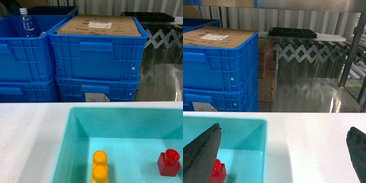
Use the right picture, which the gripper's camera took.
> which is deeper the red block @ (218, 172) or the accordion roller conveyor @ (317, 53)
The accordion roller conveyor.
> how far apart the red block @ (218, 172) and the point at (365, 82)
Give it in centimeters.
165 centimeters.
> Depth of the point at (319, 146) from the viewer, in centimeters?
42 centimeters.
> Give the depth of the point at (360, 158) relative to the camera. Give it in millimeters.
85 millimeters.
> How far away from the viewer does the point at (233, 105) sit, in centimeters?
57 centimeters.
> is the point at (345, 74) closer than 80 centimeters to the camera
No.
